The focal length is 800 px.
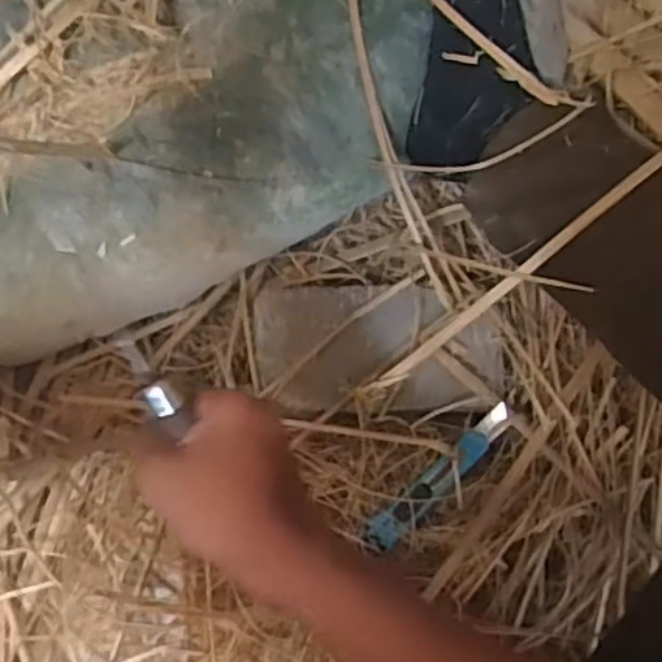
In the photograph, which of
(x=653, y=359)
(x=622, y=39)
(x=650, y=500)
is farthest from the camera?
(x=622, y=39)

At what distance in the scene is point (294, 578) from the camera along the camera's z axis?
41.6cm

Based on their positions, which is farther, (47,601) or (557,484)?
(47,601)

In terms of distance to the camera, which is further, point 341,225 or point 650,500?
point 341,225

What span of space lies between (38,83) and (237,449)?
430 millimetres

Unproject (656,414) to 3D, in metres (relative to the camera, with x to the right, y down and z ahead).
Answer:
(0.247, 0.063, 0.594)

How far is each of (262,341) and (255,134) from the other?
0.562ft

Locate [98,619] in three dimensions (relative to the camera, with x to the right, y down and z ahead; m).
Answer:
(-0.193, 0.241, 0.690)

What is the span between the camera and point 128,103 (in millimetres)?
687

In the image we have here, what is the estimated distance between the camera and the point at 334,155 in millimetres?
638

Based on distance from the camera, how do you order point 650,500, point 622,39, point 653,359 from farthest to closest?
point 622,39, point 650,500, point 653,359

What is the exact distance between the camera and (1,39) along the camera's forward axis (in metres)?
0.721

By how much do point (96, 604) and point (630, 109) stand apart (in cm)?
60.6

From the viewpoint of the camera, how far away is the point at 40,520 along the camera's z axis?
28.13 inches

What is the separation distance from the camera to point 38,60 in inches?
27.99

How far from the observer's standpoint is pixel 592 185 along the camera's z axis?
581 millimetres

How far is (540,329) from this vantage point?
2.151 feet

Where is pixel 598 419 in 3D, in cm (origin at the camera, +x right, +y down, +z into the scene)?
(20.9, 6.9, 61.2)

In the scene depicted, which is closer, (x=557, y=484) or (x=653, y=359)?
(x=653, y=359)

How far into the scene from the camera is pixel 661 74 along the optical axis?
625mm

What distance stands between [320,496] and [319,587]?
0.268 metres

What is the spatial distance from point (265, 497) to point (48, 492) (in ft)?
1.182

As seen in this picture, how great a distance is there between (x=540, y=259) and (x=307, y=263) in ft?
0.792
